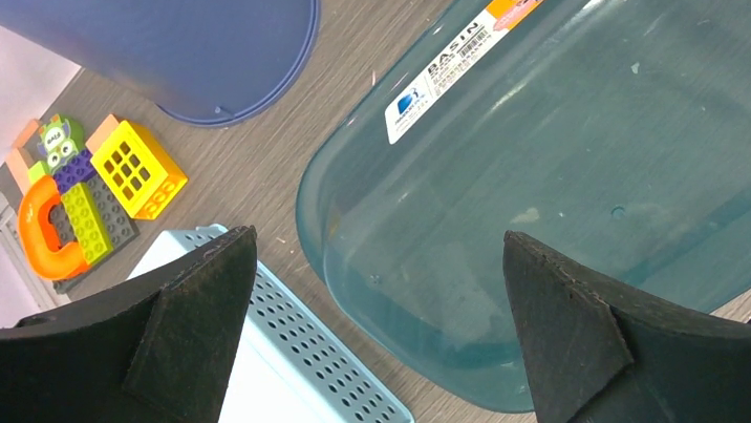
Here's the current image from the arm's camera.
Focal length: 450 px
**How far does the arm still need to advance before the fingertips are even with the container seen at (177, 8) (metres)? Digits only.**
0.246

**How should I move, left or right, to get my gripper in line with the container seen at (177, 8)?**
left

